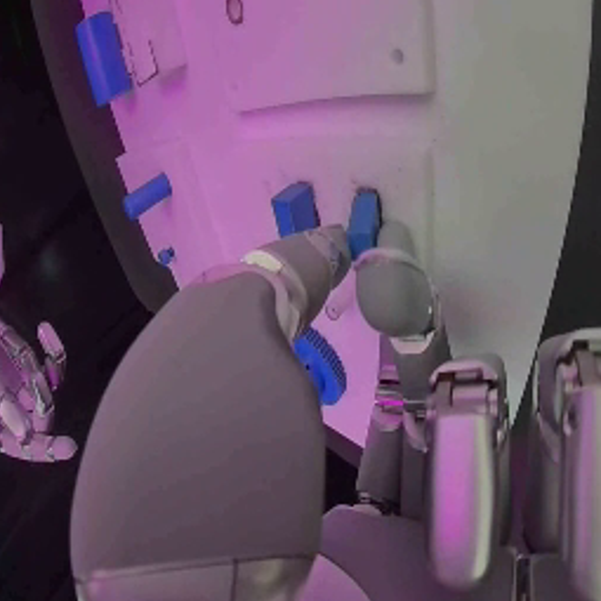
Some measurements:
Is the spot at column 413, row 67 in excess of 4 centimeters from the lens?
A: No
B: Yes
B
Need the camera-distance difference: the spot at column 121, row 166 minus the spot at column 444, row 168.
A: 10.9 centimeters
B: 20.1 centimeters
B
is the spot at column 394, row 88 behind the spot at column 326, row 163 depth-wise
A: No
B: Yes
A
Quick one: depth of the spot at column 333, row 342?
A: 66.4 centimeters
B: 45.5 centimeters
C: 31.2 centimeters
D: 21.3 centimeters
D
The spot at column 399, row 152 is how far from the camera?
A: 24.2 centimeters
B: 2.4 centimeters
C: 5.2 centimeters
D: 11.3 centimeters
D
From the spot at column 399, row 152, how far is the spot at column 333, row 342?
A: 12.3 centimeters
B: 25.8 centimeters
A
